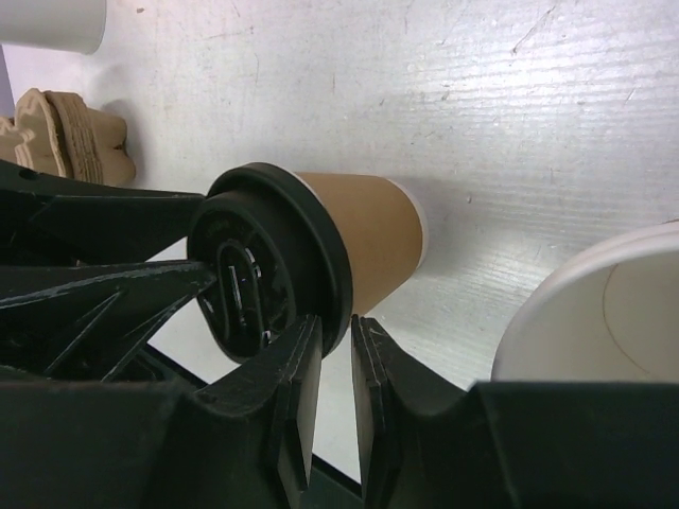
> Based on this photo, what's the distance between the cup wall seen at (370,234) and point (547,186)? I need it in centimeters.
~8.3 cm.
